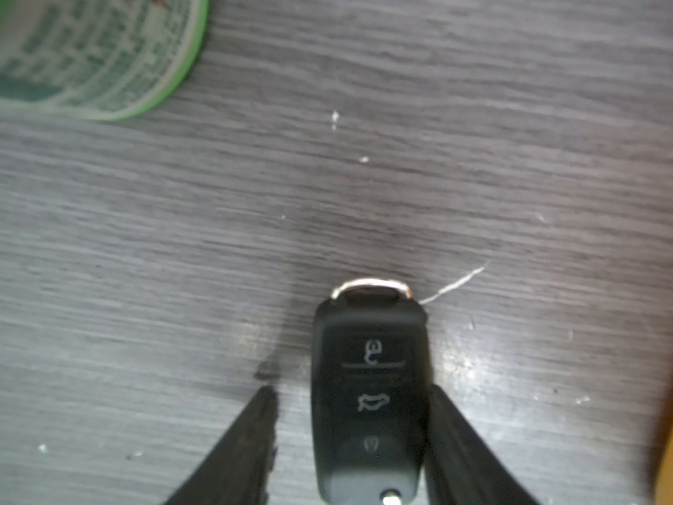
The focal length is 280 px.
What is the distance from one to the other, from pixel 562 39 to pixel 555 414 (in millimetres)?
105

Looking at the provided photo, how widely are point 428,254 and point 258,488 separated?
80 millimetres

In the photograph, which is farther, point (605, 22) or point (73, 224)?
point (73, 224)

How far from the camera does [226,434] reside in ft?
0.243

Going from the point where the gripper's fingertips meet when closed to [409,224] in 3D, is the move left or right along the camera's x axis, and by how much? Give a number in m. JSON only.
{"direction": "right", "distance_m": 0.019}

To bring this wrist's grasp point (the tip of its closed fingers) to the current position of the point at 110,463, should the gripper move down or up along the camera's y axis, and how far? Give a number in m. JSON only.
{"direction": "down", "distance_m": 0.026}

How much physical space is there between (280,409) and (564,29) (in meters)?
0.130

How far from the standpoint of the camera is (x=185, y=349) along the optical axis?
95 mm

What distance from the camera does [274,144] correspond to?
0.248 feet

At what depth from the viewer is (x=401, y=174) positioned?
0.076m

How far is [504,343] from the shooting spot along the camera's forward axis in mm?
88

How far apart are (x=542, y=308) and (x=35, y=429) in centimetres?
17.9

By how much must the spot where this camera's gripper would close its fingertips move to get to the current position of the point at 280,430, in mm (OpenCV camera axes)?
(-22, 11, 5)

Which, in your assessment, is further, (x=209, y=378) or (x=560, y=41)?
(x=209, y=378)

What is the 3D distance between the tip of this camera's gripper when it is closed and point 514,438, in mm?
60

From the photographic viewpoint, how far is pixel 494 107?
0.231 ft

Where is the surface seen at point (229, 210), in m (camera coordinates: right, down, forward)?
(-0.030, -0.011, 0.081)

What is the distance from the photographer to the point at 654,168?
0.072 metres

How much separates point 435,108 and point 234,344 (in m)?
0.089

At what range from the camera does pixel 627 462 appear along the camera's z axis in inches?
3.87

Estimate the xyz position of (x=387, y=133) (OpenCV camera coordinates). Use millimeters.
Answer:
(13, -29, 73)

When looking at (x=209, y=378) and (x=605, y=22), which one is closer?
(x=605, y=22)

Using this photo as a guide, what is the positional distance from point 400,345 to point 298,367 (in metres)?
0.037

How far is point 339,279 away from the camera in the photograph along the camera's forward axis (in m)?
0.085

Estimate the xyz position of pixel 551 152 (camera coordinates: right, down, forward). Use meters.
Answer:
(0.057, -0.025, 0.073)
